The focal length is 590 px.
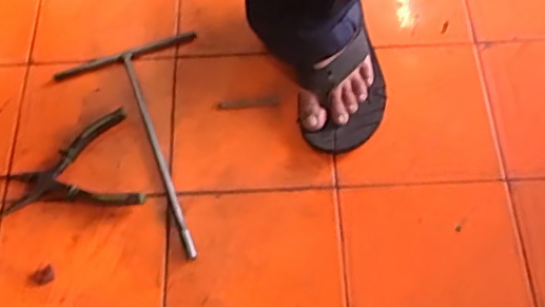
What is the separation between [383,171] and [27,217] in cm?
43.4

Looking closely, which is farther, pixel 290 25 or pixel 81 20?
pixel 81 20

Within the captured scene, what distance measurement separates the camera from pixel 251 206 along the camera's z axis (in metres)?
0.715

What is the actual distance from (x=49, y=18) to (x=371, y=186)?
1.703ft

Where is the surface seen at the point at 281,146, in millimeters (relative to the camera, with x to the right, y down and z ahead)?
(12, -9, 747)

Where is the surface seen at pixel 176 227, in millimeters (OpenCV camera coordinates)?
(-114, 88, 702)

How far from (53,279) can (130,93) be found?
25.9 centimetres

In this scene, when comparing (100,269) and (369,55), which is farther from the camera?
(369,55)

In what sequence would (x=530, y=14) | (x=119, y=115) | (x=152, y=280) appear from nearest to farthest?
(x=152, y=280) → (x=119, y=115) → (x=530, y=14)

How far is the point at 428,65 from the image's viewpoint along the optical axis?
2.643 feet

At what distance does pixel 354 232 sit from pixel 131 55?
0.387 m

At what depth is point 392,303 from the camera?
654 mm

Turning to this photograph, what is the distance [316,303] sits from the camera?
66.0 centimetres

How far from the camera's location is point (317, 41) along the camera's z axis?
73.6 centimetres

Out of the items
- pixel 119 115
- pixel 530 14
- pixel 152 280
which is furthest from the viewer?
pixel 530 14

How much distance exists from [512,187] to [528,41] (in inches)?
8.64

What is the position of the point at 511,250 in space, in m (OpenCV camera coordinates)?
(0.273, 0.111, 0.678)

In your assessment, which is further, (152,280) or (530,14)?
(530,14)

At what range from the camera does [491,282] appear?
0.661 m

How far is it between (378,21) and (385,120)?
0.552 ft

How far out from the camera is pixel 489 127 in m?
0.758

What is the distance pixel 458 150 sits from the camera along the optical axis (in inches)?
29.17

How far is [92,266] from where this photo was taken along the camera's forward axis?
68.5 centimetres
